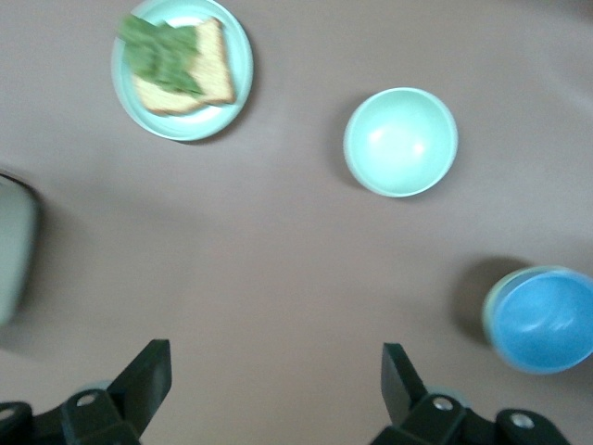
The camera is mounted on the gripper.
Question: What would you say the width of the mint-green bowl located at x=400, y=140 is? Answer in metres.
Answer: 0.142 m.

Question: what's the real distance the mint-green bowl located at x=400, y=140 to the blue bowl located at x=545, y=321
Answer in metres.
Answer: 0.314 m.

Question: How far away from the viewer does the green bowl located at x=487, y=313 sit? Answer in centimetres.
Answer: 47.1 cm.

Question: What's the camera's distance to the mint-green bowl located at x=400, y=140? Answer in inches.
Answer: 19.5 in.

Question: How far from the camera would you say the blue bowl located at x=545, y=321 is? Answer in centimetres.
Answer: 48.2 cm.

